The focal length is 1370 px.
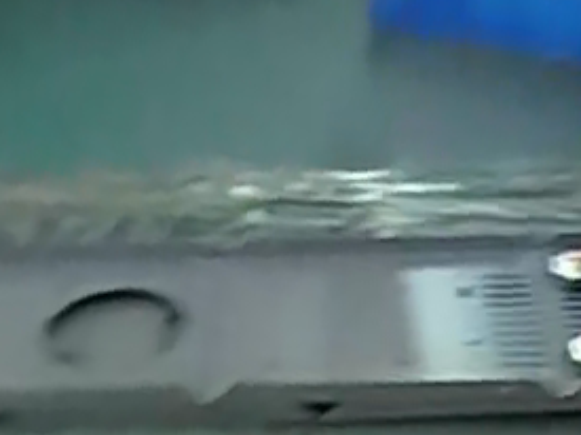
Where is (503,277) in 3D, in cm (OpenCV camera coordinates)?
(13.6, 3.9, 86.8)

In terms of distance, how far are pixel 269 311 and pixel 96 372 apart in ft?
0.35

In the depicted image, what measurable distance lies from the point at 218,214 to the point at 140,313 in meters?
0.12

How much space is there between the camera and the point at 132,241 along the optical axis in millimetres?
943

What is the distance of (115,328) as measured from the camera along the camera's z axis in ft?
2.85

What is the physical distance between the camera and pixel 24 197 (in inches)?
39.57

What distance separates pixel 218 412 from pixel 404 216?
25.1 cm

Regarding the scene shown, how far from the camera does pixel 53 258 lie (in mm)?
936

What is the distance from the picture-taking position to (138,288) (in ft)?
2.96

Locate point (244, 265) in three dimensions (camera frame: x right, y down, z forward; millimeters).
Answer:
(-30, 31, 900)

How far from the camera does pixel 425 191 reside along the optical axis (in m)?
0.98

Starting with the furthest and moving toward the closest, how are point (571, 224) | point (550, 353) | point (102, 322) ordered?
1. point (571, 224)
2. point (102, 322)
3. point (550, 353)

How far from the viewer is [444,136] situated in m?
1.00

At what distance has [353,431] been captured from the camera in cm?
78.7

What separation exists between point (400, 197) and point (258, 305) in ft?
0.59

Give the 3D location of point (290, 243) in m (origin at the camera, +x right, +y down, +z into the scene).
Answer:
(0.000, 0.018, 0.919)

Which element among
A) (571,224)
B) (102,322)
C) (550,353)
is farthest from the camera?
(571,224)

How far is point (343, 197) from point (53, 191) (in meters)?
0.21

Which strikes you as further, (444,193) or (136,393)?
(444,193)

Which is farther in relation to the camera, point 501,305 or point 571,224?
point 571,224

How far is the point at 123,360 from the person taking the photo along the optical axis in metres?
0.83

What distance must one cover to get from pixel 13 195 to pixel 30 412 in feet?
0.80
